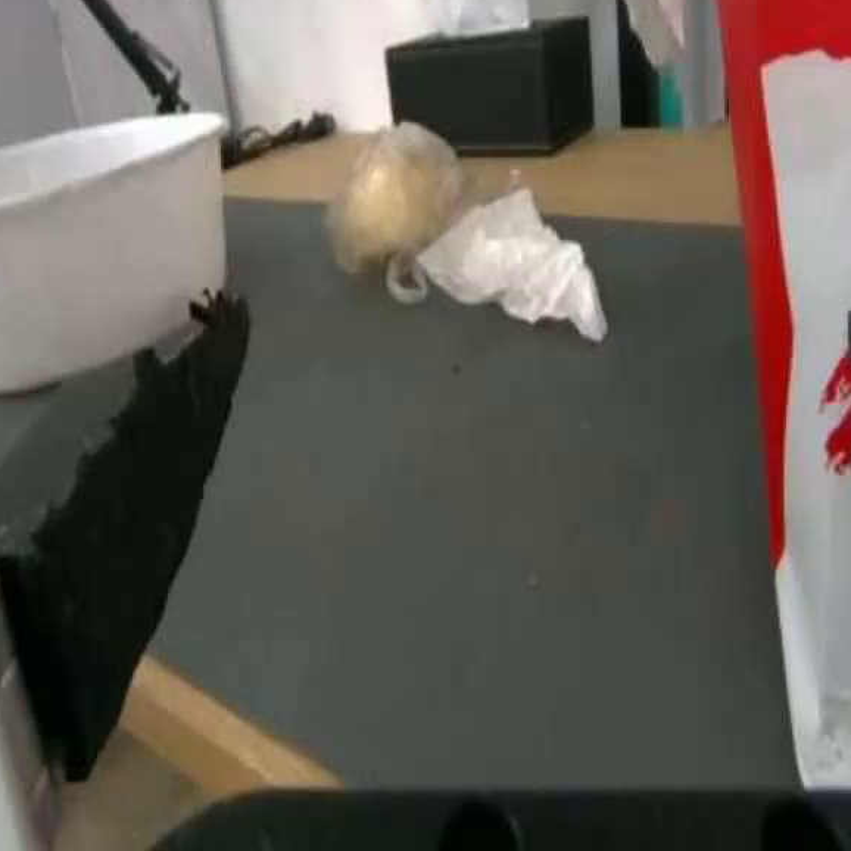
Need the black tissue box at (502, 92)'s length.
about 9 in
